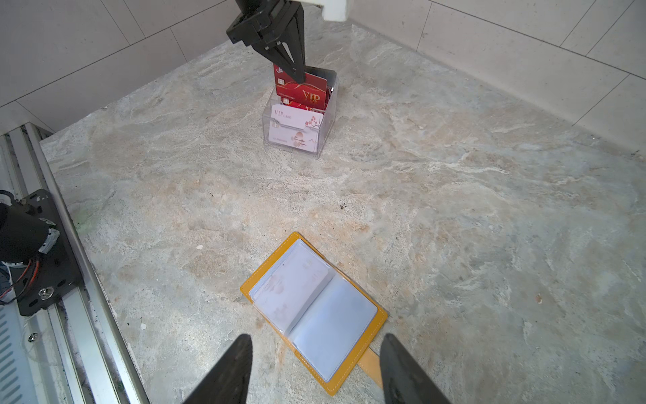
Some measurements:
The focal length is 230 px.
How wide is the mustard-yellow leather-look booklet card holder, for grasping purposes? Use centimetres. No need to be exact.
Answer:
11 centimeters
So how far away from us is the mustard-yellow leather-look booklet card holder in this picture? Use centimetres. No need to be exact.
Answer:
28 centimeters
